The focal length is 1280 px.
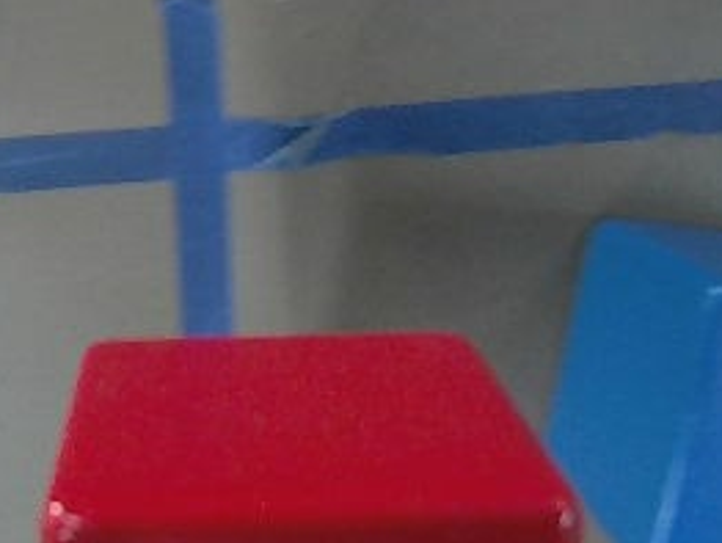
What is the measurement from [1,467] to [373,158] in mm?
90

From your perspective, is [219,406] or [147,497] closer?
[147,497]

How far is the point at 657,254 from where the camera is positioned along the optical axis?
0.736 feet

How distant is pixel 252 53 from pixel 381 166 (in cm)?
3.2

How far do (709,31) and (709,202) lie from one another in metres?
0.03

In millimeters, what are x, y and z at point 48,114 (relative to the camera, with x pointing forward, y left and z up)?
(222, 55, 28)

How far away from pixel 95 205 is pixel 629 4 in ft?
0.34

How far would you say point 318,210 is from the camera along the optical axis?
23.7 cm

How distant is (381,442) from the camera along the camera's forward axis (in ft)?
0.46

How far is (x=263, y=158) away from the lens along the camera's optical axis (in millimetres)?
232

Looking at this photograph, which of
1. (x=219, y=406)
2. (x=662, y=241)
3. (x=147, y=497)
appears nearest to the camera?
(x=147, y=497)

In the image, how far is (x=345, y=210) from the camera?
0.24 metres

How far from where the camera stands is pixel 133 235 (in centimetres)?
23.1

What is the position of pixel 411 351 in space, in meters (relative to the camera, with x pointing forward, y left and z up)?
(0.166, -0.006, -0.010)

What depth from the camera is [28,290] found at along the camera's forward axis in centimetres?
22.9

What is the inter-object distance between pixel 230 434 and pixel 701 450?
0.09 m

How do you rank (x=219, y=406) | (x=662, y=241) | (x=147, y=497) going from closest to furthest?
(x=147, y=497)
(x=219, y=406)
(x=662, y=241)

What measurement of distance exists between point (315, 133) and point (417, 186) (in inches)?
0.85

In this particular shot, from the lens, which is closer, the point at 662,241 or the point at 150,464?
the point at 150,464

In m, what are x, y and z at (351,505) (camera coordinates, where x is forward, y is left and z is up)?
(0.129, 0.001, -0.023)

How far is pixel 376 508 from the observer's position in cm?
12.9

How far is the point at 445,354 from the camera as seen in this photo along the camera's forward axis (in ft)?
0.55
